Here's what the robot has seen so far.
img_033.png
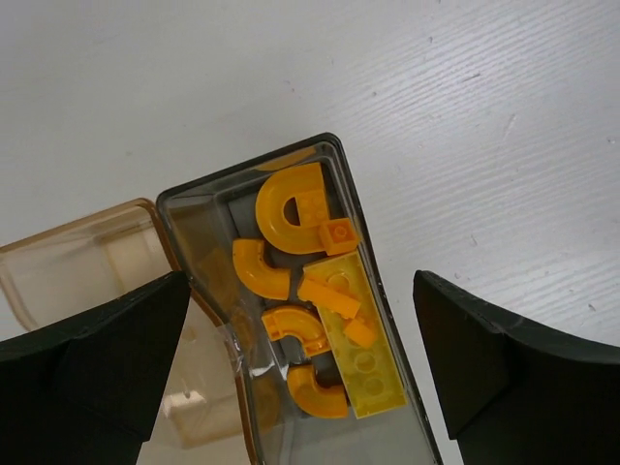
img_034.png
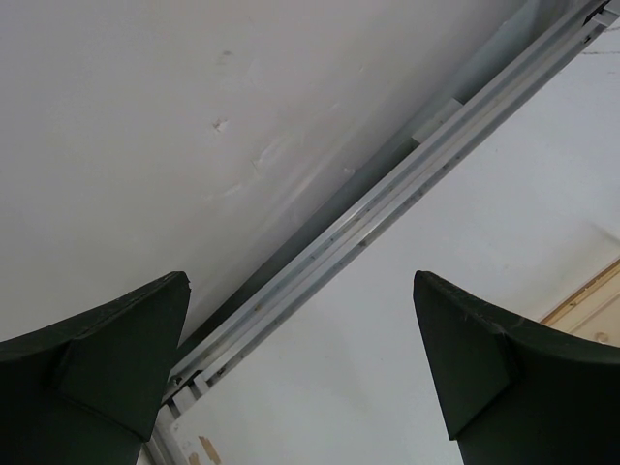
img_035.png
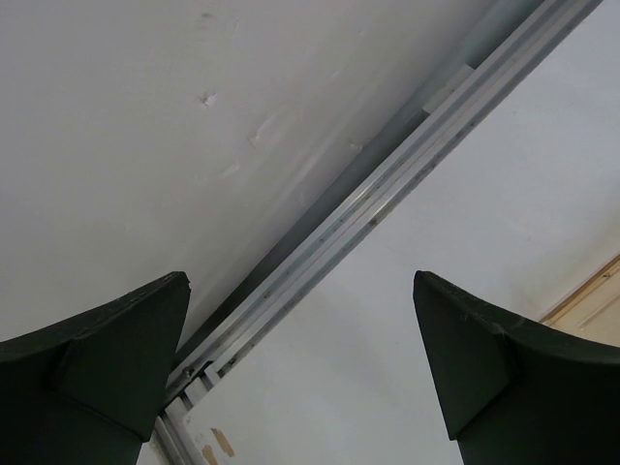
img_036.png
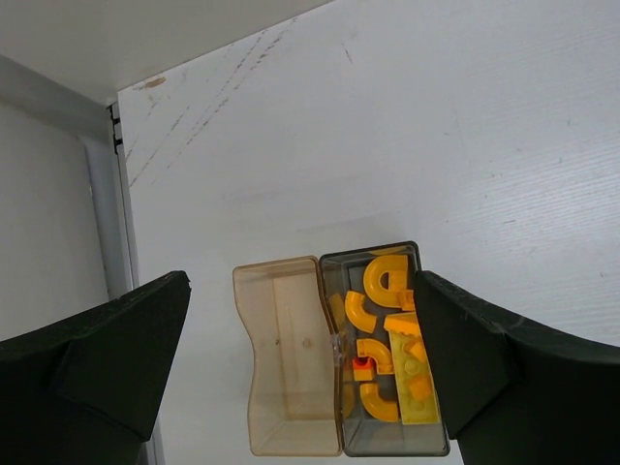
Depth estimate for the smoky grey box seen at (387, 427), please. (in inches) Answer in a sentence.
Judging by eye, the smoky grey box seen at (387, 427) is 13.0in from the camera.

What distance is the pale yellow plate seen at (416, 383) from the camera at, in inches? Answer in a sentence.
The distance between the camera and the pale yellow plate seen at (416, 383) comes out to 12.8in.

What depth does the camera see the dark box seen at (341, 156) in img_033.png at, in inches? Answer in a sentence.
The camera sees the dark box seen at (341, 156) in img_033.png at a depth of 5.9in.

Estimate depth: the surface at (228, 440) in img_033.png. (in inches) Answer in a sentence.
Judging by eye, the surface at (228, 440) in img_033.png is 9.6in from the camera.

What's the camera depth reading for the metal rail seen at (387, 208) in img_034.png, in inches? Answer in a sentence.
The metal rail seen at (387, 208) in img_034.png lies at roughly 15.9in from the camera.

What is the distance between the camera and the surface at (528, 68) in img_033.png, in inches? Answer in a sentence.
The estimated depth of the surface at (528, 68) in img_033.png from the camera is 7.8in.

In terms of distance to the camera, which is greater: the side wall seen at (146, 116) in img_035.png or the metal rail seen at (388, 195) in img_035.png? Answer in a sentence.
Between the side wall seen at (146, 116) in img_035.png and the metal rail seen at (388, 195) in img_035.png, the object deeper in the scene is the metal rail.

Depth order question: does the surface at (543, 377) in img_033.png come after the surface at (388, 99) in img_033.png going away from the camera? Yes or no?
No

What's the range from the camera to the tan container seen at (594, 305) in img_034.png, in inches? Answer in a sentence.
Judging by eye, the tan container seen at (594, 305) in img_034.png is 12.2in from the camera.

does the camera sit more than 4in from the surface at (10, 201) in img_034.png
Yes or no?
Yes

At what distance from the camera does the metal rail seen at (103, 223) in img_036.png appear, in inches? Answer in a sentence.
The metal rail seen at (103, 223) in img_036.png appears at a camera distance of 21.6in.

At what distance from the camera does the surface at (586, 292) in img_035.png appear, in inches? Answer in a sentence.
The depth of the surface at (586, 292) in img_035.png is 11.2in.

